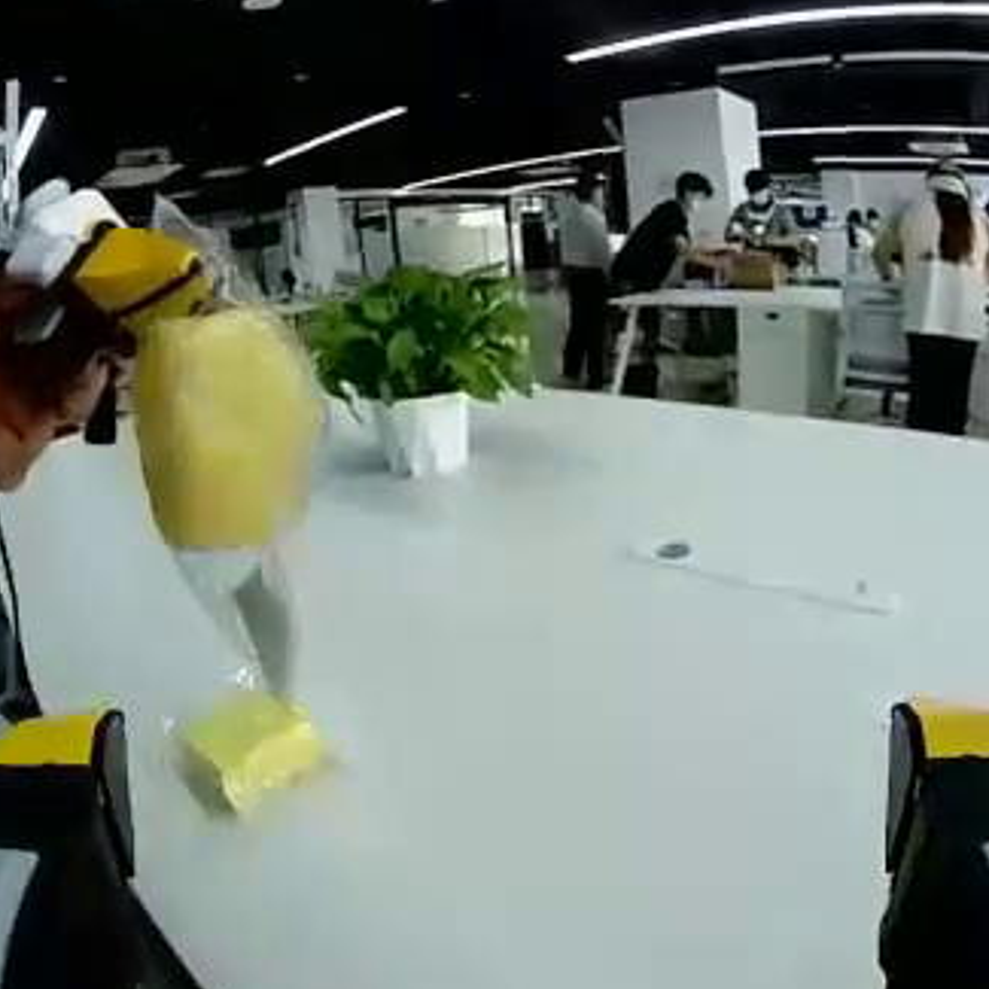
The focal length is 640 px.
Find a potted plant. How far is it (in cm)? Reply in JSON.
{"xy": [421, 342], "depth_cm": 89.4}
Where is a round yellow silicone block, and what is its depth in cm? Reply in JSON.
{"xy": [223, 384], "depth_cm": 16.4}
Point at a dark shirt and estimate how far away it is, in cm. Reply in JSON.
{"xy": [649, 251], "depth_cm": 394.6}
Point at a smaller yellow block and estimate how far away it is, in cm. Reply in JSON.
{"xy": [257, 737], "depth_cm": 37.8}
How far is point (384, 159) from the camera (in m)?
5.81
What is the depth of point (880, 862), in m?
0.26
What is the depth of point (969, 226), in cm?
198.0
